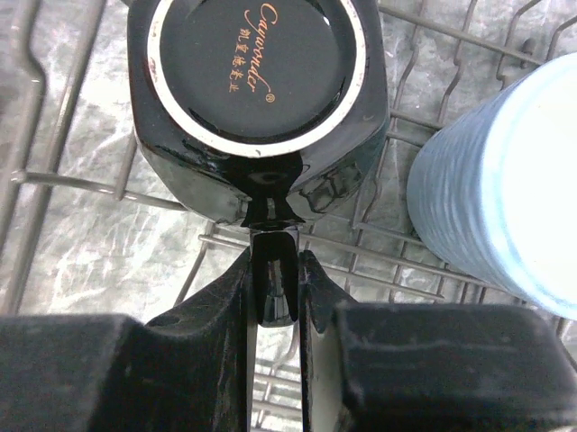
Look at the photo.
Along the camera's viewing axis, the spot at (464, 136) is 14.2 centimetres out.
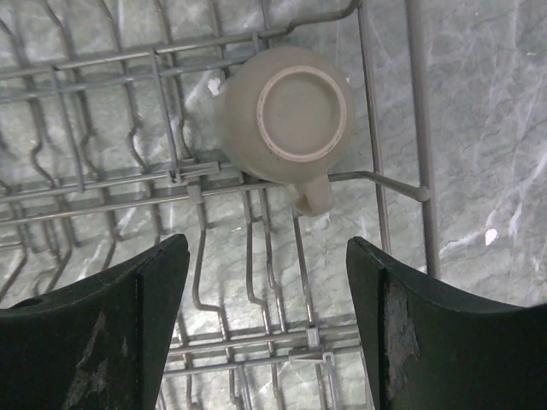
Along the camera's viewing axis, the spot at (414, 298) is 8.2 centimetres out.
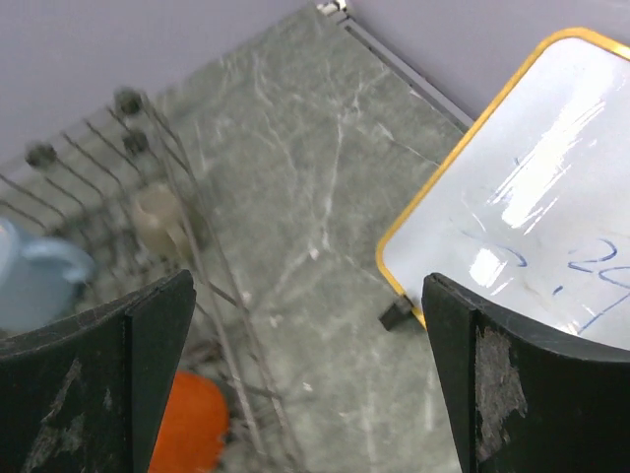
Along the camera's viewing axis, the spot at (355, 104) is 46.0 centimetres out.
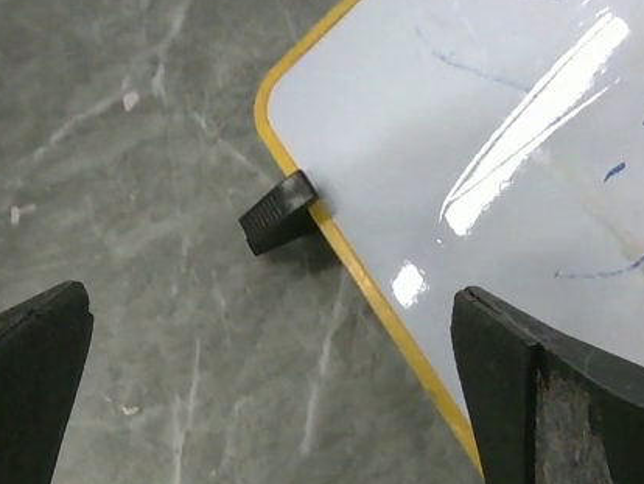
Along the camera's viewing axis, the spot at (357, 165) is 22.5 centimetres out.
